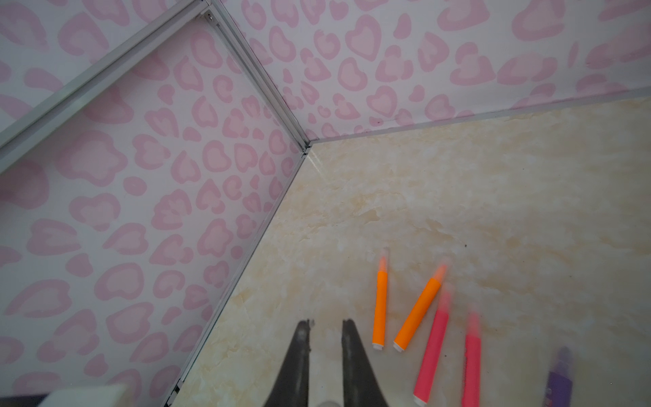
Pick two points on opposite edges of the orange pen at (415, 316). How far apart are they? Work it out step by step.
Real size ≈ 13.1 cm
Edge pixels: (397, 349), (447, 260)
Size in pixels = √((447 − 397)² + (349 − 260)²) = 102 px
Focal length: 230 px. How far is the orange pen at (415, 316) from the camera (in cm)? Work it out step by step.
Distance from the camera = focal length × real size ÷ size in pixels = 230 × 13.1 ÷ 102 = 29.5 cm
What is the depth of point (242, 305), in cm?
46.9
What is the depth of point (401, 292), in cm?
33.1
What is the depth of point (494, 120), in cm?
41.6
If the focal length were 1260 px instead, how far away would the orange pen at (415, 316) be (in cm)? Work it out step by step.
Distance from the camera = focal length × real size ÷ size in pixels = 1260 × 13.1 ÷ 102 = 161.8 cm
